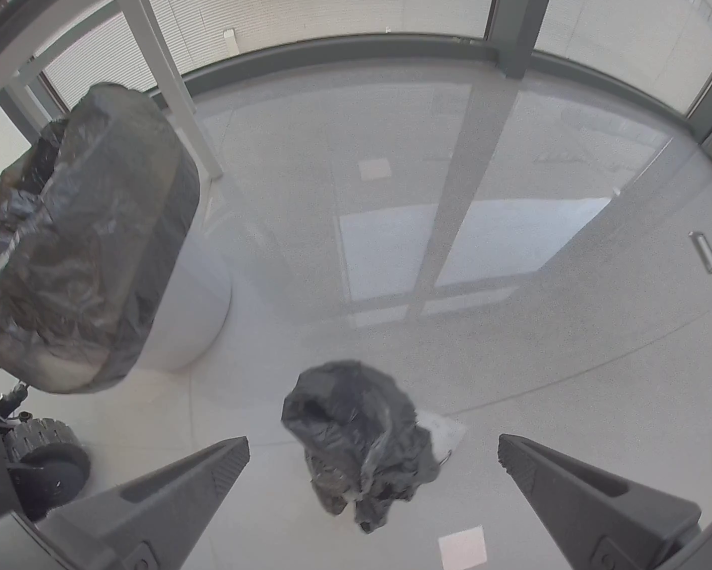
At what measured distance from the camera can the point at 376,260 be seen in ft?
1.08

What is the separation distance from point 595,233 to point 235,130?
2.419ft

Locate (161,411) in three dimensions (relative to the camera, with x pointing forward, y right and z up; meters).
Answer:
(0.268, -0.258, -0.158)

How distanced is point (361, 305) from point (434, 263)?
109mm

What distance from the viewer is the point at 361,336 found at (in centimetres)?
28.8

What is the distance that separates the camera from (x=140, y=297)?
0.491 feet

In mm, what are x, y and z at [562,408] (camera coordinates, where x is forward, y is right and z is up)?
(224, 239, -138)

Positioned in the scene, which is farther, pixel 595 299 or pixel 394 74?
pixel 394 74

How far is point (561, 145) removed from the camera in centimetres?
44.0

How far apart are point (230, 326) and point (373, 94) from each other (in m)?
0.58

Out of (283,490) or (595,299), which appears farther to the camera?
(595,299)

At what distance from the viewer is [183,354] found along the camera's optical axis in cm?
25.3

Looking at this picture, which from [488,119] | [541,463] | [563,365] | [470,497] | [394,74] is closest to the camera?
[541,463]

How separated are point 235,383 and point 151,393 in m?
0.14

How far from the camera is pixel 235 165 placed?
450 mm

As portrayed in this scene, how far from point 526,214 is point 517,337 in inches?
8.05

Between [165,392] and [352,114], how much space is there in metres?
0.59

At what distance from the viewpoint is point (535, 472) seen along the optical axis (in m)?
0.06

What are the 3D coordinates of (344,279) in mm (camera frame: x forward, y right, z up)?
(322, -15, 7)

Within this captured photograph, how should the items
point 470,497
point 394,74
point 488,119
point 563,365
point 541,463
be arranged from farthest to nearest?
point 394,74, point 488,119, point 563,365, point 470,497, point 541,463

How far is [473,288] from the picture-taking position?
30.2 centimetres

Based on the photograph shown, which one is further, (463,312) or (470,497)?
(463,312)

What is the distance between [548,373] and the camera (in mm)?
245
